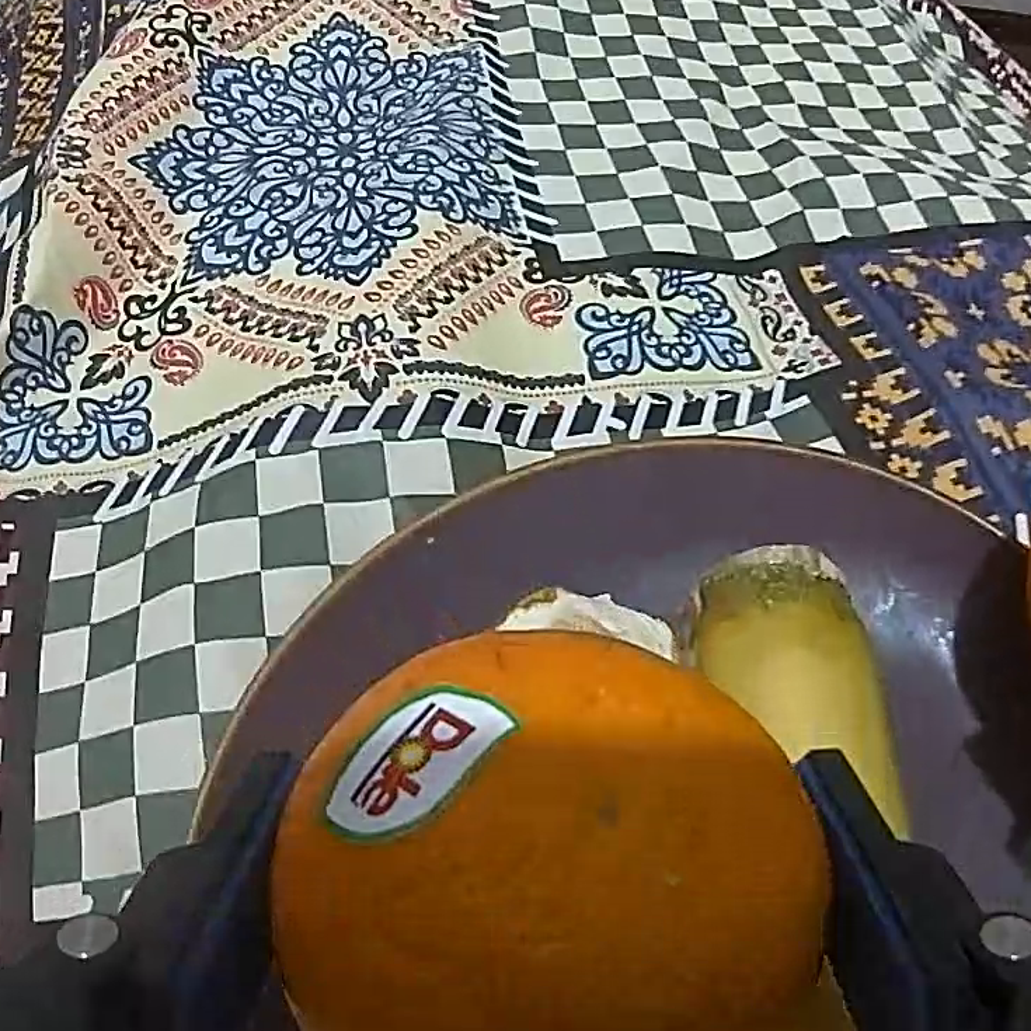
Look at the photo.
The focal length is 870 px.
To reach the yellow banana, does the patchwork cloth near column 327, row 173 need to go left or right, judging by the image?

Right

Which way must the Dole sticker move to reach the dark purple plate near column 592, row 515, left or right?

Right

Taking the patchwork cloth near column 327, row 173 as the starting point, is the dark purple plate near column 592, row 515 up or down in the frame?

Down

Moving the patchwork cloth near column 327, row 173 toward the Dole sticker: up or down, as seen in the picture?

Down

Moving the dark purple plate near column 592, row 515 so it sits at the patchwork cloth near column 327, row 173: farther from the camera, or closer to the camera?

Farther

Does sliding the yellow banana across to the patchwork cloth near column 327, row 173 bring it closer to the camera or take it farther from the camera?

Farther

